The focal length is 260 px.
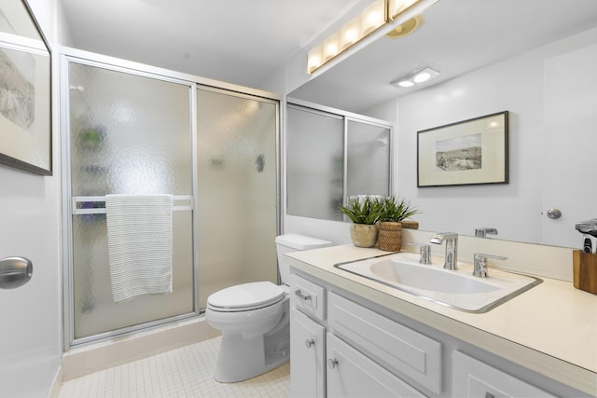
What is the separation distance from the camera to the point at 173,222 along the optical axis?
1.94 m

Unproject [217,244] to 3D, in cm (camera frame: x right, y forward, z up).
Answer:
(-65, 212, -37)

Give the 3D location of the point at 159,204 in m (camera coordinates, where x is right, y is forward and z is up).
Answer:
(-0.96, 1.83, -0.04)

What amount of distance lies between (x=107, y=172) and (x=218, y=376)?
1.44 metres

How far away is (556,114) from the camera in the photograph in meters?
0.84

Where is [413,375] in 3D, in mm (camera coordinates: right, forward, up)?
(291, 668, -445)

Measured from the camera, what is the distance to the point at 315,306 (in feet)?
3.32

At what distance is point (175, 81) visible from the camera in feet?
6.33

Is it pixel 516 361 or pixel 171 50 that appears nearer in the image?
pixel 516 361

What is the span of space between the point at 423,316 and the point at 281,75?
228 cm

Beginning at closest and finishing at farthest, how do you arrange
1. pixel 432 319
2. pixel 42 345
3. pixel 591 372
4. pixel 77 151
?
1. pixel 591 372
2. pixel 432 319
3. pixel 42 345
4. pixel 77 151

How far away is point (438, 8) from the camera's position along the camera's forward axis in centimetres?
113

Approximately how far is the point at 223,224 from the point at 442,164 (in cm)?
163

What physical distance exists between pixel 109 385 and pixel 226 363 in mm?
659

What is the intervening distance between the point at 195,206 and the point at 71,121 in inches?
35.0

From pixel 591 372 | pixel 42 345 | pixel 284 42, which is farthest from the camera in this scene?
pixel 284 42

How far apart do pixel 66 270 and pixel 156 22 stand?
1702mm

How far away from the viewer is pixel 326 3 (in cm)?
163

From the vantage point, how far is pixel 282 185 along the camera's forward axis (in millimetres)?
2365

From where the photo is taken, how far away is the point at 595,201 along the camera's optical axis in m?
0.77

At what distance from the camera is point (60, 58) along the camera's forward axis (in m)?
1.57

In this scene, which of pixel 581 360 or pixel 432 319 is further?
pixel 432 319

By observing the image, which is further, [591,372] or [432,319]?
[432,319]
